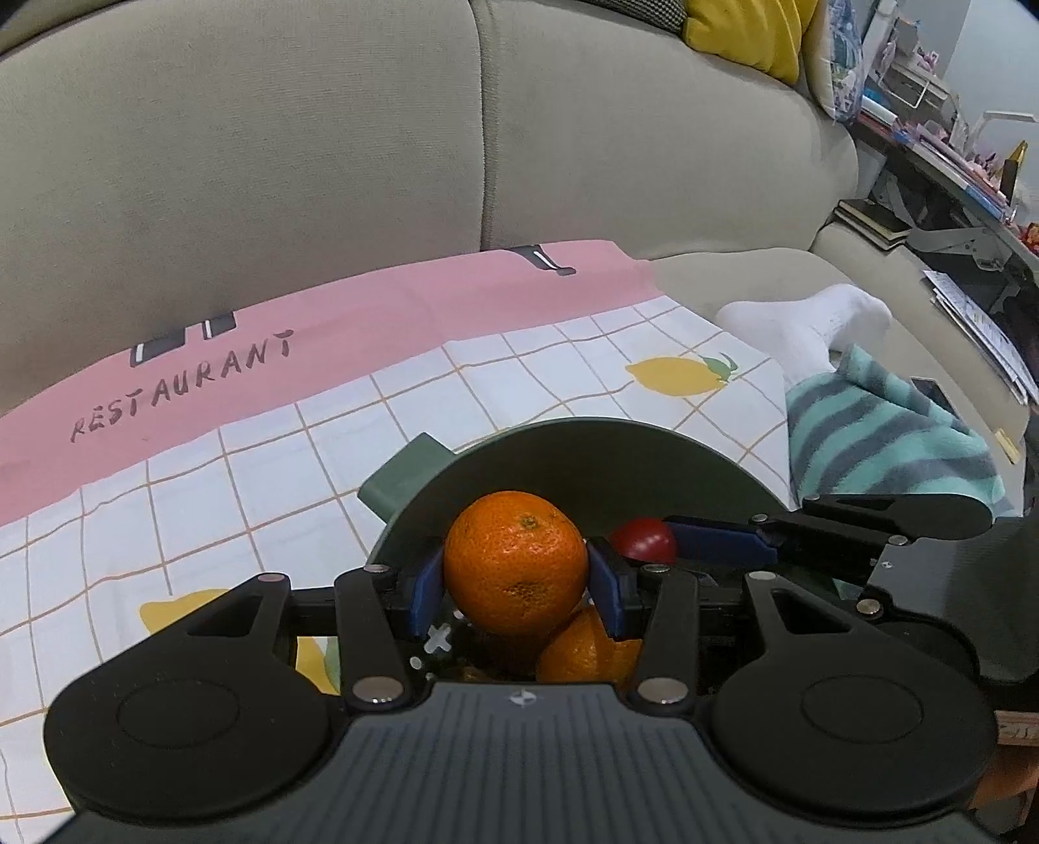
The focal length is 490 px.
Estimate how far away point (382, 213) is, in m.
0.339
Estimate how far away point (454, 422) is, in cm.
26.9
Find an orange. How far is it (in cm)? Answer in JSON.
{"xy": [513, 555], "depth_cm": 12.6}
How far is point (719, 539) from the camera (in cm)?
17.6
